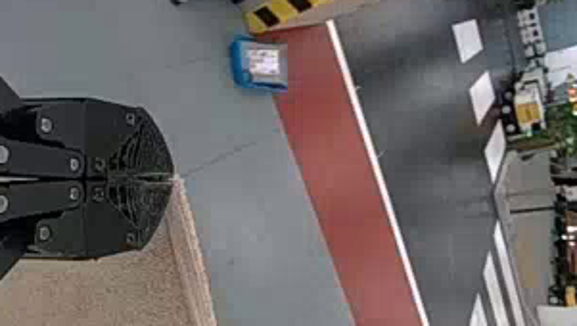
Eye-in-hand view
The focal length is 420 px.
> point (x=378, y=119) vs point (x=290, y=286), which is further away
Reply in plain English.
Ranking point (x=378, y=119) and point (x=290, y=286) by depth, the farther comes out as point (x=378, y=119).
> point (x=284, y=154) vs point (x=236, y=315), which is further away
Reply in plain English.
Ranking point (x=284, y=154) and point (x=236, y=315) by depth, the farther comes out as point (x=284, y=154).
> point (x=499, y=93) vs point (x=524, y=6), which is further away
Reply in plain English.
Ranking point (x=499, y=93) and point (x=524, y=6) by depth, the farther comes out as point (x=524, y=6).
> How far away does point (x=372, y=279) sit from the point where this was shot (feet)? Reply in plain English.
The distance between the lens and point (x=372, y=279) is 8.5 feet.
